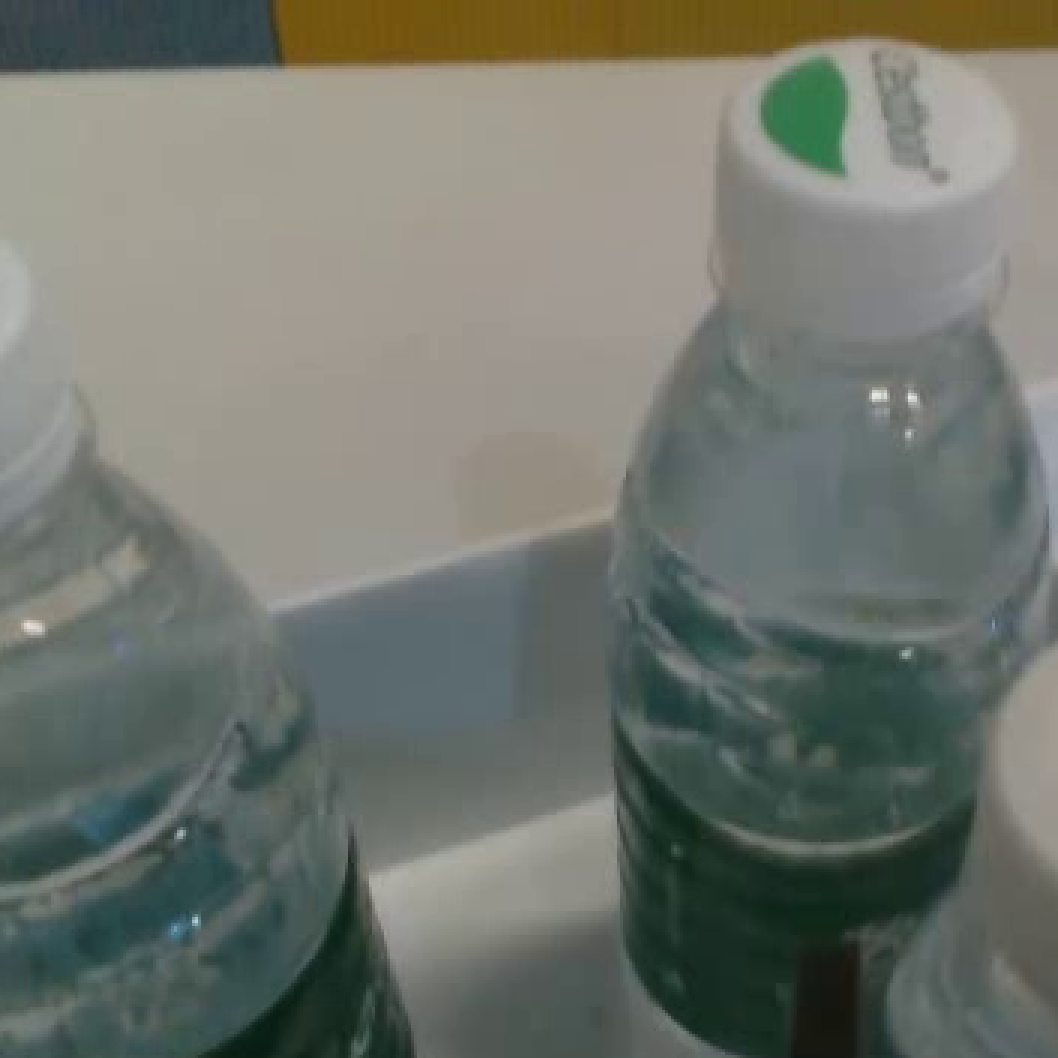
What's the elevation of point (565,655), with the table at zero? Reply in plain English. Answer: Its height is 4.8 cm.
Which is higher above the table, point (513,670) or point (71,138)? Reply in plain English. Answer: Point (513,670) is higher.
